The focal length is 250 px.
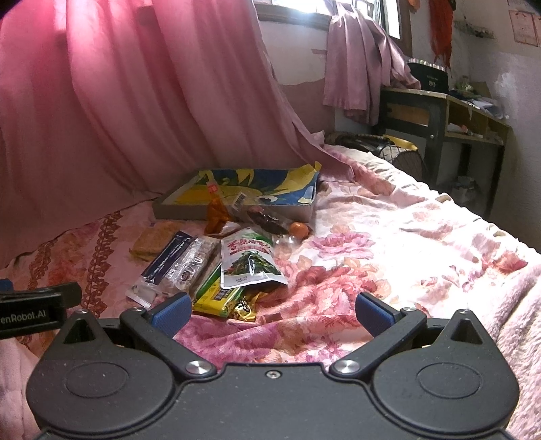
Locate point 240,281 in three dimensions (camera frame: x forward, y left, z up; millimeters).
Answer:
(340, 44, -65)

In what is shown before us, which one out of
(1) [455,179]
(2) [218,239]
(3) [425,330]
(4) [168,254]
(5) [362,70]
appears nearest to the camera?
(3) [425,330]

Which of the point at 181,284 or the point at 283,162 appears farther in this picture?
the point at 283,162

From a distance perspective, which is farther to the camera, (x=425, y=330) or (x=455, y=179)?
(x=455, y=179)

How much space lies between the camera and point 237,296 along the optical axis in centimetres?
32.5

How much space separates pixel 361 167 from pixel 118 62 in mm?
707

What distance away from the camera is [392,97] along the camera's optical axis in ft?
2.788

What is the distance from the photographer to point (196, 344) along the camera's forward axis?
282 mm

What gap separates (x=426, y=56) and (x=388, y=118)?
64.2 cm

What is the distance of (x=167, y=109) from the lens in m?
0.625

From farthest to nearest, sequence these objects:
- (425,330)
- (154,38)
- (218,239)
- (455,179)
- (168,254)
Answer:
(455,179), (154,38), (218,239), (168,254), (425,330)

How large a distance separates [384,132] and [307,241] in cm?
82.4

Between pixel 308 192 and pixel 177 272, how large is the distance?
0.349 m

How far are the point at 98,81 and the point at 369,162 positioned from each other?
0.737 metres

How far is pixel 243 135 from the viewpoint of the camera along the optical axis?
69.4 cm

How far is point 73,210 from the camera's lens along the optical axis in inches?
20.79

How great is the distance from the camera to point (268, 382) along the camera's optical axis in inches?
2.05

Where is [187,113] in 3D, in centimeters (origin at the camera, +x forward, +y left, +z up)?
(64.8, 24.8, 34.8)

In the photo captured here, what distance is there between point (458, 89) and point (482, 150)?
525 mm

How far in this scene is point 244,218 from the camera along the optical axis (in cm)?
48.0

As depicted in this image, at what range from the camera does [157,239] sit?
0.437m

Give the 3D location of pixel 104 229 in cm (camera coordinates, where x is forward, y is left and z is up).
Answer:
(49.1, 38.9, 0.8)
